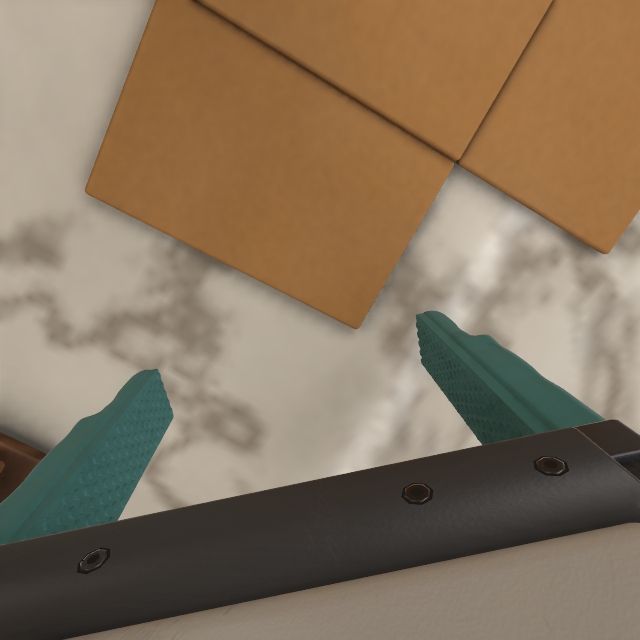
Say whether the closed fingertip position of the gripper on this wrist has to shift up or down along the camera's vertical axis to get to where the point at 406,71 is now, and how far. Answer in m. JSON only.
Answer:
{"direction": "up", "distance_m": 0.123}

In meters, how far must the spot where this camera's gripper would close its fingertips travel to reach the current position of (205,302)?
0.058

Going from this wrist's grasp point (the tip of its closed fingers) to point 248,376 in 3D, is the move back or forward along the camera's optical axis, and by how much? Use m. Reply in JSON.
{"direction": "forward", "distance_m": 0.037}

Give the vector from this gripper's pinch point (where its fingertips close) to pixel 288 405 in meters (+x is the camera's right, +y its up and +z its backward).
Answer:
(-0.005, -0.026, -0.043)

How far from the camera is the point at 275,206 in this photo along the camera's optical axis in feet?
0.632

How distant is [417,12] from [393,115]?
0.127 ft

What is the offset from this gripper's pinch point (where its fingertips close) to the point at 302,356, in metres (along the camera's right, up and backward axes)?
(0.003, 0.001, -0.036)

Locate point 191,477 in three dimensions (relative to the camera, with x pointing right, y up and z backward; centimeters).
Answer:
(-7.1, -8.8, -23.7)

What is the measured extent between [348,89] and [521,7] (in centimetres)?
7.6

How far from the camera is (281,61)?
0.176 metres

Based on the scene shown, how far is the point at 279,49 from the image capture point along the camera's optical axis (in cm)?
17.3

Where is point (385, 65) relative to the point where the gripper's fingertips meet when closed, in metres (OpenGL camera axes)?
(0.039, 0.125, 0.008)

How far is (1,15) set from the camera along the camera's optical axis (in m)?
0.171

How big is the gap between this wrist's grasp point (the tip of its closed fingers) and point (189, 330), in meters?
0.062

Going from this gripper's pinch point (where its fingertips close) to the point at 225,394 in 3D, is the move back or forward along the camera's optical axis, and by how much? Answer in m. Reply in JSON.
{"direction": "forward", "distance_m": 0.040}

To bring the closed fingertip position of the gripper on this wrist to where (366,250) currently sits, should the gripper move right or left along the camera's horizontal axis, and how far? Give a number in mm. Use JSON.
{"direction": "right", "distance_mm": 34}

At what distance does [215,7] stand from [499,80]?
119 mm

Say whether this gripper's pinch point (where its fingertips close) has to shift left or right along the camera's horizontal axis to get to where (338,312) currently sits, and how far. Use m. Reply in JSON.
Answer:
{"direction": "right", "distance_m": 0.021}

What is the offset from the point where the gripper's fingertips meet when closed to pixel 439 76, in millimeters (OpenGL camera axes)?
(62, 122, 6)

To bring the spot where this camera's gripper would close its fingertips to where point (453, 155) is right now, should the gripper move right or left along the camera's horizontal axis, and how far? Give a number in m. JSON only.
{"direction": "right", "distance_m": 0.071}
